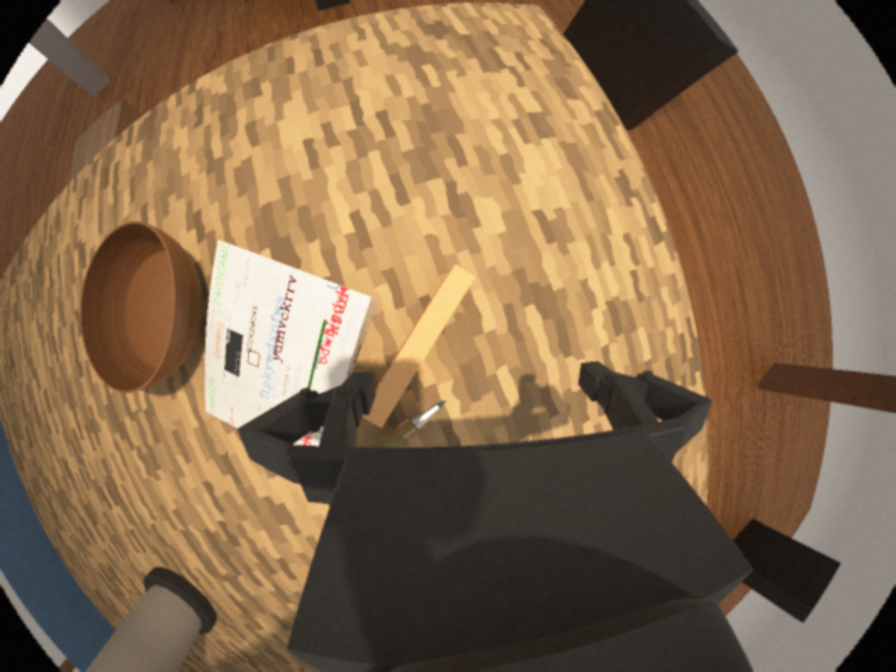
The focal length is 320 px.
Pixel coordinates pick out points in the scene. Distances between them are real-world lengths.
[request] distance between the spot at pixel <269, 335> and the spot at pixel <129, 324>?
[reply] 6.0 inches
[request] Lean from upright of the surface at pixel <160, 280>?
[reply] 90 degrees
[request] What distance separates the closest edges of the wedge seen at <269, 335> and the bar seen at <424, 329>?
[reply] 0.6 inches
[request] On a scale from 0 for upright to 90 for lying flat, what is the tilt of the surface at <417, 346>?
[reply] 90 degrees
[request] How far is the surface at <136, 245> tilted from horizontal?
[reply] 74 degrees
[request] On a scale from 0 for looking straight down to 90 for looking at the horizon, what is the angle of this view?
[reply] 9 degrees
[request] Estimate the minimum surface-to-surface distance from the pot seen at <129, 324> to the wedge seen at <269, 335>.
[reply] 0.4 inches
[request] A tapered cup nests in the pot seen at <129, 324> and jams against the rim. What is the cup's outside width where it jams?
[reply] 4.2 inches
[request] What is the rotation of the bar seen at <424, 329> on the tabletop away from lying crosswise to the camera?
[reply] 58 degrees
